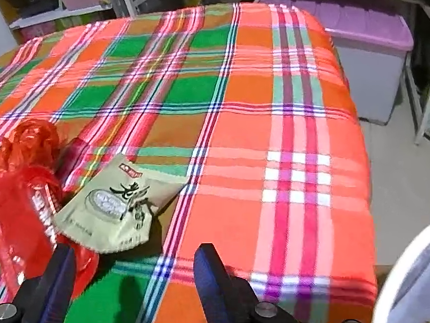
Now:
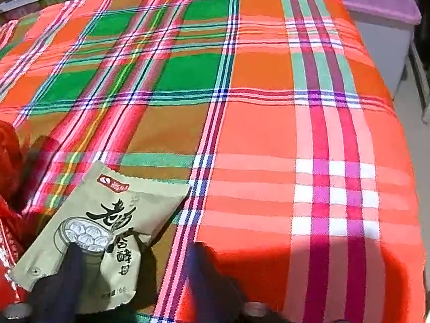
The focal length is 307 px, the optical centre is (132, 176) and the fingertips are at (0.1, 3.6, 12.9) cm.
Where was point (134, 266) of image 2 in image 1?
[147, 224]
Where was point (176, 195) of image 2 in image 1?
[178, 183]
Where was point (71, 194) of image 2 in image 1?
[97, 175]
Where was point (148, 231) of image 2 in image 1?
[157, 203]
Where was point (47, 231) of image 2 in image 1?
[79, 196]
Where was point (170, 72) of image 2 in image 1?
[177, 89]
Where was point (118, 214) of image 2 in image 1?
[133, 192]
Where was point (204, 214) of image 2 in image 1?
[199, 187]
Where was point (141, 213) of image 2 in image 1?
[153, 191]
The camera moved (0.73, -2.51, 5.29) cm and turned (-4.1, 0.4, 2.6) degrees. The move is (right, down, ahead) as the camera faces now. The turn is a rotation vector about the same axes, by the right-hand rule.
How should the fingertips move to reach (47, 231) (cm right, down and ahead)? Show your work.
Match in image 1: (79, 196)
Lens distortion: small
Corrected for the turn = (79, 196) rotated by (4.1, -0.4, -2.6) degrees = (77, 176)
Disparity in y = 176 - 231 = -55 px
Pixels from centre = 176 - 176 = 0 px
Depth = (focal length × move down - pixels from centre × move ahead) / disparity = (307 × (-2.51) - 0 × 5.29) / (-55) = (-770.57 - 0) / (-55) = -770.57 / (-55) = 14.0 cm
Right of the camera ≈ -4.0 cm
Down from the camera ≈ 2.6 cm
Offset = (right, down, depth) - fingertips = (-4.0, 2.6, 14.0) - (0.1, 3.6, 12.9) = (-4.1, -1.0, 1.1) cm
Would the fingertips close on that exact spot? maybe
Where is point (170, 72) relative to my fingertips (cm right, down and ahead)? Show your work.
Match in image 1: (177, 89)
Lens distortion: small
Corrected for the turn = (177, 89) rotated by (4.1, -0.4, -2.6) degrees = (171, 63)
Disparity in y = 63 - 72 = -9 px, too small to triangulate
Depth by eye ≈ 21.3 cm
Right of the camera ≈ 2.7 cm
Down from the camera ≈ -7.5 cm
Offset = (right, down, depth) - fingertips = (2.7, -7.5, 21.3) - (0.1, 3.6, 12.9) = (2.6, -11.1, 8.4) cm
Would the fingertips close on that exact spot? no
